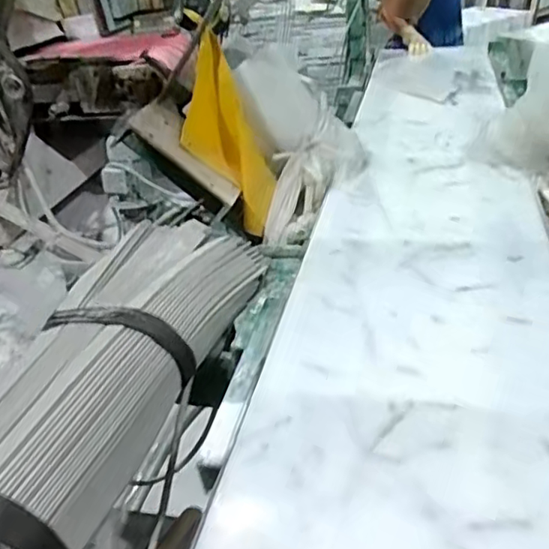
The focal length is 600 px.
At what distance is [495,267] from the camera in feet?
3.455

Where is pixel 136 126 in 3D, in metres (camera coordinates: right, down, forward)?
(-0.301, -0.323, 1.310)

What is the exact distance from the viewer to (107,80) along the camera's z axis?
2.741m

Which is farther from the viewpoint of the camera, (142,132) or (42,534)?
(142,132)

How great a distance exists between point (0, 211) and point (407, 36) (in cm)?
196.5

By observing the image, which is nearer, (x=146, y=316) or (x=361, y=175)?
(x=146, y=316)

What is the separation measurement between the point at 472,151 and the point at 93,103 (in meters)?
1.891

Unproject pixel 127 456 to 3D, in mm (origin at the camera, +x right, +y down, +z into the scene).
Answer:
(-234, 291, 954)

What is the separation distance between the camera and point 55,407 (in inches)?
36.50

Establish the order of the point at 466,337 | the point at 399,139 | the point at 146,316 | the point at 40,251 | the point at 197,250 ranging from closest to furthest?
the point at 466,337, the point at 146,316, the point at 197,250, the point at 399,139, the point at 40,251

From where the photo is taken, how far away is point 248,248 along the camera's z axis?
1269 mm

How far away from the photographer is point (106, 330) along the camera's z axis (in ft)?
3.409

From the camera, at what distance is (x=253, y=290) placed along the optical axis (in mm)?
1219

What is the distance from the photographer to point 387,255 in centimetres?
113.0

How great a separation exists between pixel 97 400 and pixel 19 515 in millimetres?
211

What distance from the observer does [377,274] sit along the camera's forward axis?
1.081m

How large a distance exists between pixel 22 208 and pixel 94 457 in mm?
2097

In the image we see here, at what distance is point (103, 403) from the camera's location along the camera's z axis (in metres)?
0.946

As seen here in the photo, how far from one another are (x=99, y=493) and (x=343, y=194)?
80.5cm

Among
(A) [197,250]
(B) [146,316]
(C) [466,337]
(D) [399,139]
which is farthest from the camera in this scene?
(D) [399,139]

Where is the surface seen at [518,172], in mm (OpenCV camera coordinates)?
(550, -231, 1343)

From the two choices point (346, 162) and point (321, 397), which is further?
point (346, 162)

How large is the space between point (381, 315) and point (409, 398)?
19.8cm
